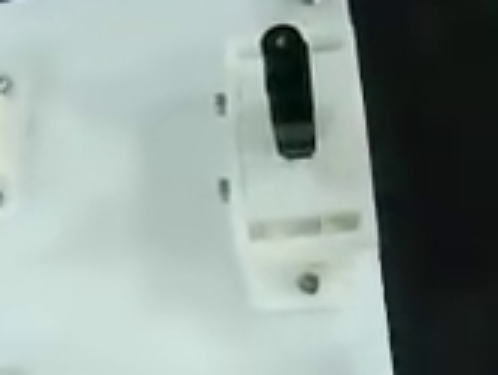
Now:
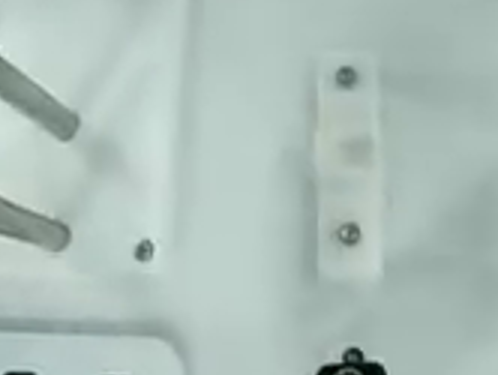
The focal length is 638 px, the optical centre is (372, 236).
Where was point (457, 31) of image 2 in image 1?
[110, 357]
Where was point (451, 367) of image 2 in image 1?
out of view
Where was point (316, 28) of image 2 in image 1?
out of view
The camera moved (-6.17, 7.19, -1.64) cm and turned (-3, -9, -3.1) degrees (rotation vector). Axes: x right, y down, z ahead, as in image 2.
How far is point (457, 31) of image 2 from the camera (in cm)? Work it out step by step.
Match in image 1: (110, 357)
Lens distortion: too large to triangulate
Estimated depth ≈ 16.1 cm
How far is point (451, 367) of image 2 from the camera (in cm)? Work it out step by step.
Match in image 1: out of view, so can't triangulate
Estimated depth ≈ 14.5 cm
